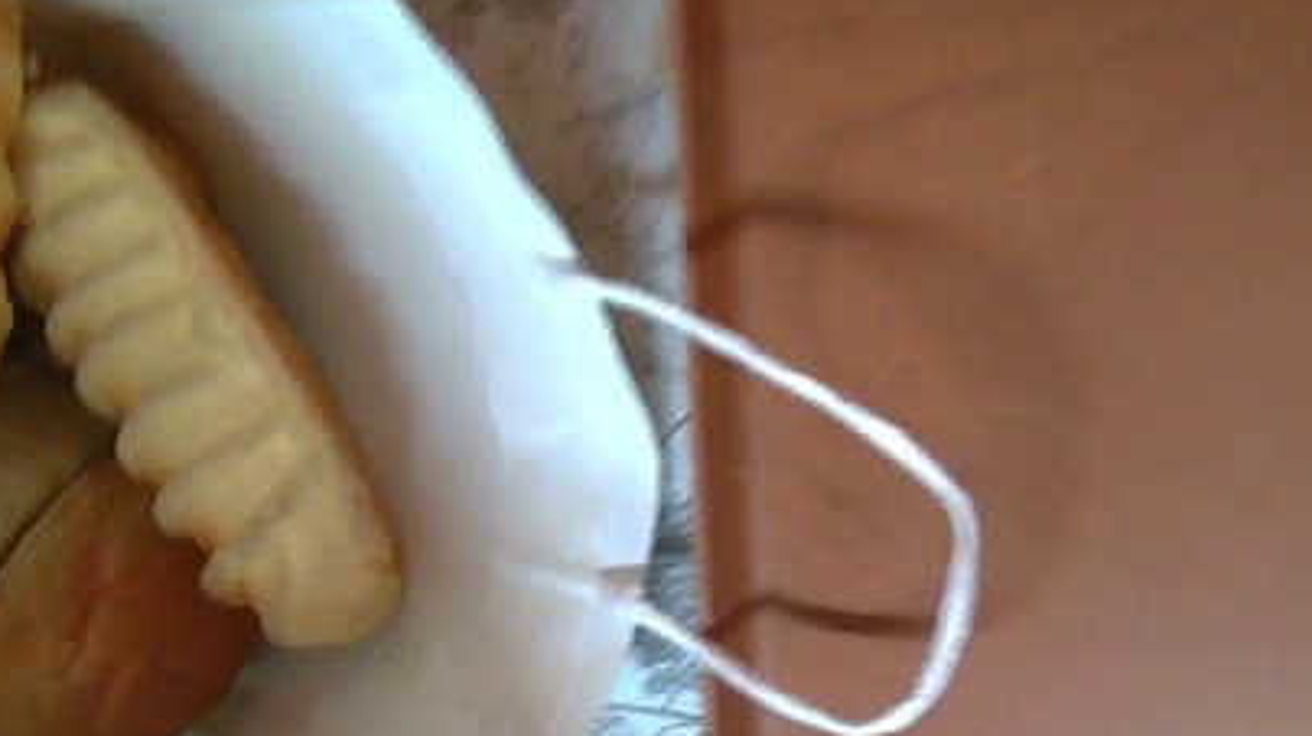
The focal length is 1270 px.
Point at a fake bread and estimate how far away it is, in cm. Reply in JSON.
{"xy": [125, 262], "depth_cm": 26.0}
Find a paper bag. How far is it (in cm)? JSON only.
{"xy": [538, 490], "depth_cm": 29.3}
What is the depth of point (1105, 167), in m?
0.209
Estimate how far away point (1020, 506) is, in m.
0.228
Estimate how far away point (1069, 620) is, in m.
0.225
